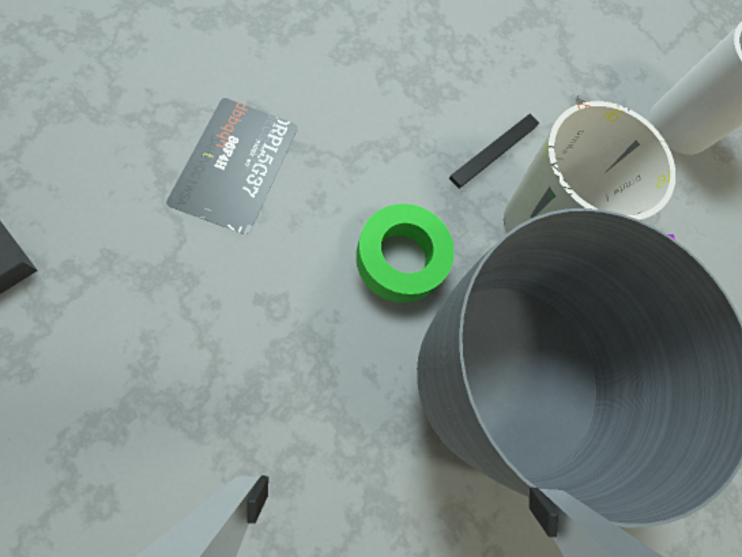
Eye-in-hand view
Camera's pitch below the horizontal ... 70°
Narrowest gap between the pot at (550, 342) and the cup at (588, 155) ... 0.009 m
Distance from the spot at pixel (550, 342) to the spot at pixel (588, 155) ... 0.115 m
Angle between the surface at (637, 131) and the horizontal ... 82°
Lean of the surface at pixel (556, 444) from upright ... 90°
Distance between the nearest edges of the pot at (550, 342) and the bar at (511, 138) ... 0.070 m
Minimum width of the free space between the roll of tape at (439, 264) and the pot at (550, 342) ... 0.010 m
